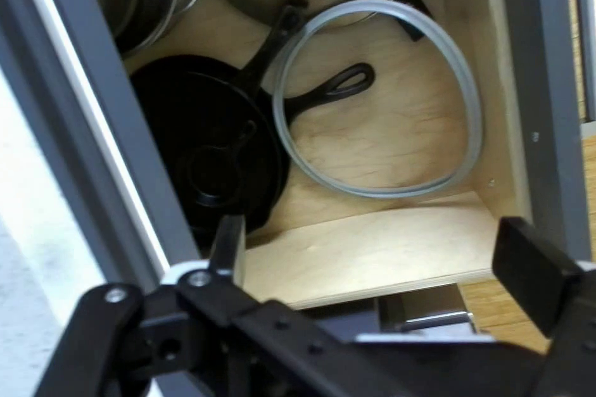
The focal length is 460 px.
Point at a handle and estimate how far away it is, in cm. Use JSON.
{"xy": [334, 90], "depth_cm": 61.9}
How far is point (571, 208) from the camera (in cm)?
36.8
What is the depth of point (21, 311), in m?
0.224
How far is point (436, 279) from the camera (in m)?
0.504
